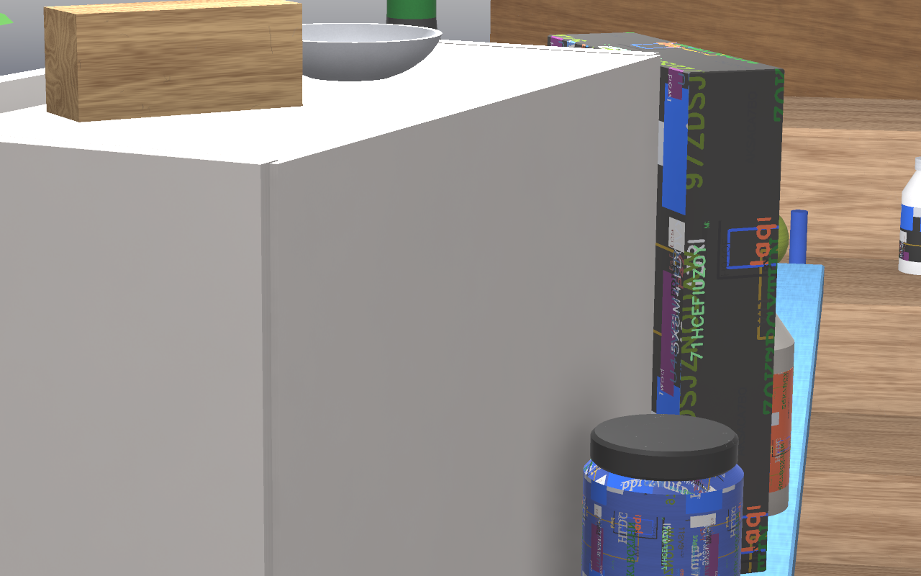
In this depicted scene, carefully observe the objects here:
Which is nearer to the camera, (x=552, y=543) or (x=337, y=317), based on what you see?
(x=337, y=317)

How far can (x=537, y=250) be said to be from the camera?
3.708 ft

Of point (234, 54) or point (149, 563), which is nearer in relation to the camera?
point (149, 563)

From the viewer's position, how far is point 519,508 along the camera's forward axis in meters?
1.14

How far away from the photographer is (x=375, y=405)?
3.249 feet

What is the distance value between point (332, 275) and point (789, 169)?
1.98 meters

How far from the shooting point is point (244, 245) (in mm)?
900

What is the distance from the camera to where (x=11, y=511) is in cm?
97.2

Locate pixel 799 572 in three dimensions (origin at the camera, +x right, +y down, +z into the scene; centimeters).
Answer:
(41.5, 34.9, 292.1)

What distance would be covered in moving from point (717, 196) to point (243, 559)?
450 mm

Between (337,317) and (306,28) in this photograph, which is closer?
(337,317)

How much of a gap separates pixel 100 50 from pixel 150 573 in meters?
0.22

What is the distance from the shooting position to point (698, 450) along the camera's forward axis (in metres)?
1.15

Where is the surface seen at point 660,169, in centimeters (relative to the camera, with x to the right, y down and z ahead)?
(11.0, -6.5, 130.6)

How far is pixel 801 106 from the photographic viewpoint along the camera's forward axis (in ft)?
9.05

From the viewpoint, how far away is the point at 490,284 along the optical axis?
108.4cm

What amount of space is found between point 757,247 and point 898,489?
5.537 ft
